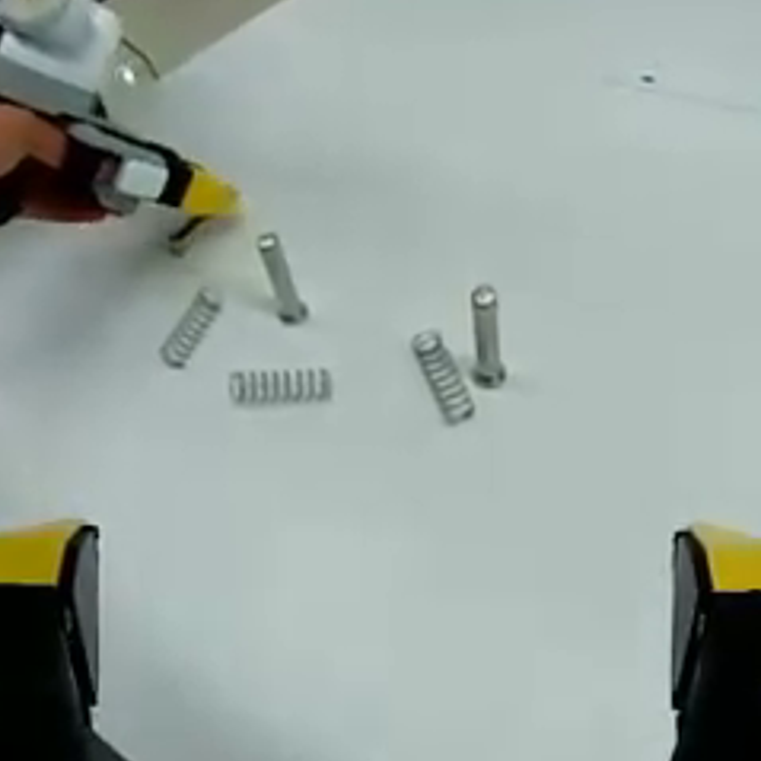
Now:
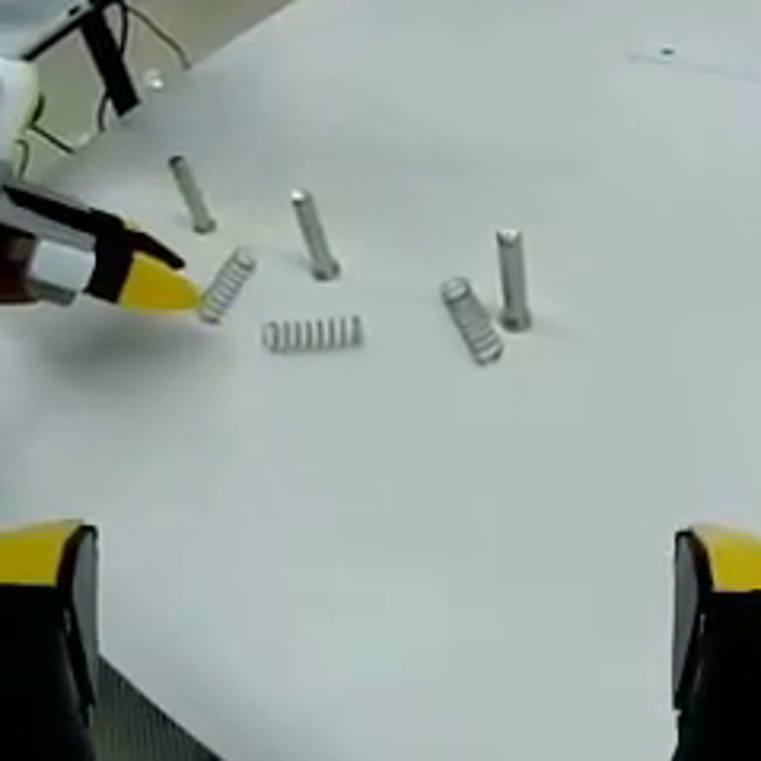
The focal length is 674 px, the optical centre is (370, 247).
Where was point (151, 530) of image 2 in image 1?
[119, 585]
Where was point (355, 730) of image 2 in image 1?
out of view
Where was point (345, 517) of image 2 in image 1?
[315, 579]
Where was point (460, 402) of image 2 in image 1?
[432, 456]
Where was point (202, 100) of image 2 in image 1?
[169, 115]
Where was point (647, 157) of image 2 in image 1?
[627, 194]
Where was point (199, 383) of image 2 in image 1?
[164, 430]
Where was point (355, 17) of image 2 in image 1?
[327, 29]
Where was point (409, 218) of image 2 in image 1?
[380, 256]
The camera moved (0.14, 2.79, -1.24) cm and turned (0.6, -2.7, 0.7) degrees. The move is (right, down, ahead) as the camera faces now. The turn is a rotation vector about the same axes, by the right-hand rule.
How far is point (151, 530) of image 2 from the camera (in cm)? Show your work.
In image 1: (119, 585)
Lens distortion: too large to triangulate
Depth by eye ≈ 28.3 cm
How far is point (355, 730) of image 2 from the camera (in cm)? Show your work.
In image 1: out of view, so can't triangulate
Depth by eye ≈ 19.8 cm
